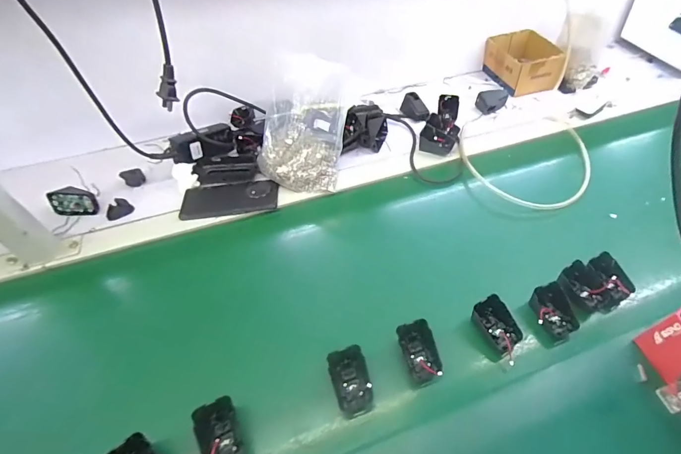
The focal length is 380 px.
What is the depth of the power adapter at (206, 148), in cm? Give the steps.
Edges: (170, 152), (233, 136)
Physical size ≈ 12.3 cm
Size in the image = √((233 - 170)² + (152 - 136)²) = 65 px
Depth = focal length · physical size / size in the image = 380 · 12.3 / 65 = 71.9 cm
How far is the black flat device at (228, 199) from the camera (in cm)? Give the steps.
Edges: (181, 204), (277, 196)
Physical size ≈ 17.2 cm
Size in the image = √((277 - 181)² + (204 - 196)²) = 96 px
Depth = focal length · physical size / size in the image = 380 · 17.2 / 96 = 68.1 cm
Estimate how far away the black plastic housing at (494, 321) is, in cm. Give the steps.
Edges: (476, 303), (512, 352)
Physical size ≈ 8.2 cm
Size in the image = √((512 - 476)² + (352 - 303)²) = 61 px
Depth = focal length · physical size / size in the image = 380 · 8.2 / 61 = 51.1 cm
